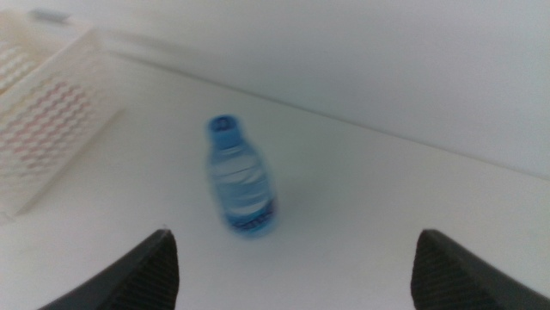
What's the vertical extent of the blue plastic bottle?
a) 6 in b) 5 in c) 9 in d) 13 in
a
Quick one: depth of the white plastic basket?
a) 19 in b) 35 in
a
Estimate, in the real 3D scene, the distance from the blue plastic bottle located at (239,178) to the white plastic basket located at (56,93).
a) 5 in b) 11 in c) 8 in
b
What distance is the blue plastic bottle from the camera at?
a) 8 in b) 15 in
b
